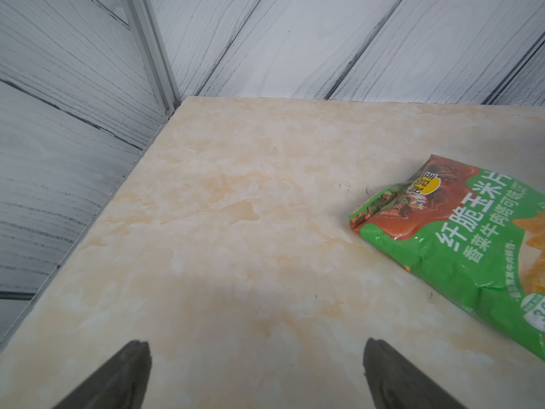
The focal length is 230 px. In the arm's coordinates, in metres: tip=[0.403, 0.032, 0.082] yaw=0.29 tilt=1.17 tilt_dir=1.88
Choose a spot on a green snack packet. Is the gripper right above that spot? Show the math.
Green snack packet: pixel (462, 223)
Spot straight below the gripper: (255, 375)
Gap right in the image ≈ 0.151 m
Gap up in the image ≈ 0.080 m
Image right, in the arm's axes = (cos(yaw), sin(yaw)) = (cos(0.29), sin(0.29)) = (0.958, 0.286)
Image up, in the arm's axes = (-sin(yaw), cos(yaw)) = (-0.286, 0.958)
Move = gap right * image right + gap up * image up = 0.151 * (0.958, 0.286) + 0.080 * (-0.286, 0.958) = (0.122, 0.120) m
Target = tip + move = (0.403, 0.032) + (0.122, 0.120) = (0.525, 0.152) m
Length of the move = sqrt(0.122^2 + 0.120^2) = 0.171 m
Lined up (within 0.02 m)? 0.171 >= 0.02, so no
